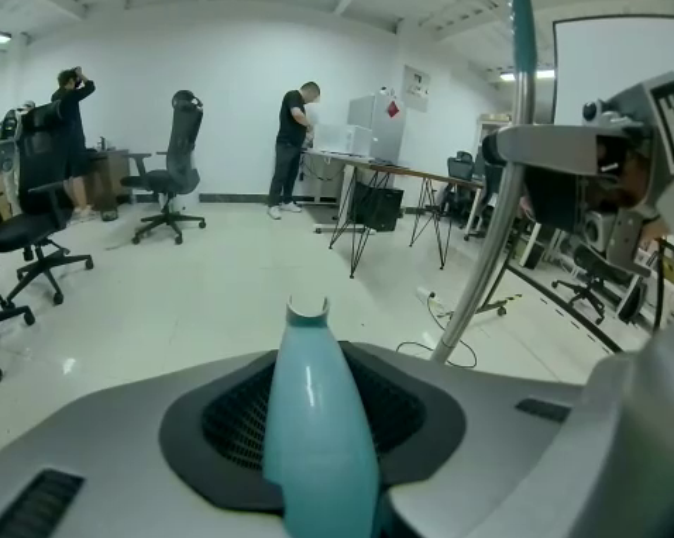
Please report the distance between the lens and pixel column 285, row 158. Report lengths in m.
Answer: Pixel column 285, row 158 sits about 1.97 metres away.
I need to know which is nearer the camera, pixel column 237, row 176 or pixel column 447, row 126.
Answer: Pixel column 237, row 176, I think.
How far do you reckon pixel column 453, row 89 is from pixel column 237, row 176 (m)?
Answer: Approximately 3.55 metres.
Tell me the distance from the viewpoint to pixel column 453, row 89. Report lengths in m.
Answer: Somewhere near 2.48 metres.
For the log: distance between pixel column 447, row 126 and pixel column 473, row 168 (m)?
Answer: Estimated: 0.79 metres.
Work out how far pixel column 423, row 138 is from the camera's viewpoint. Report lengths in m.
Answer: Roughly 2.75 metres from the viewpoint.
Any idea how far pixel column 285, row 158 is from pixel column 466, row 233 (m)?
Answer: About 2.54 metres.
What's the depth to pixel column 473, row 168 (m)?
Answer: That's 2.75 metres.
